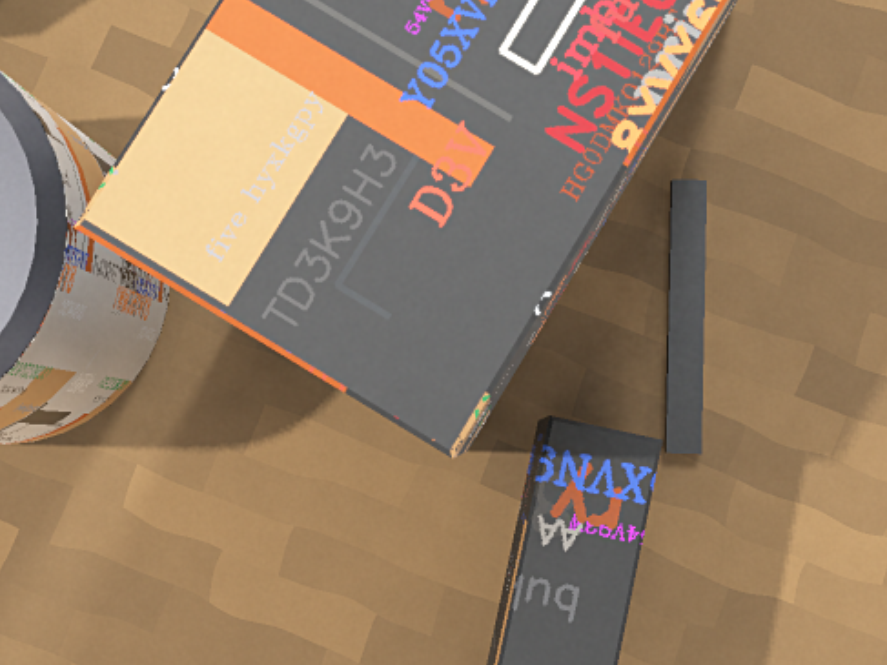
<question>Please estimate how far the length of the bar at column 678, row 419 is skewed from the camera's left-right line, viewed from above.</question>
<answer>about 88°</answer>
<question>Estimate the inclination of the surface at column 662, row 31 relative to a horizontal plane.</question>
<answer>about 0°</answer>
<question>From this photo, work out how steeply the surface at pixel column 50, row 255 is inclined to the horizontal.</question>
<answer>about 45°</answer>
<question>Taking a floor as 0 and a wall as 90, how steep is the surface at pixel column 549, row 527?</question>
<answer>about 0°</answer>
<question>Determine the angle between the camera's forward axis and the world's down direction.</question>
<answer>about 4°</answer>
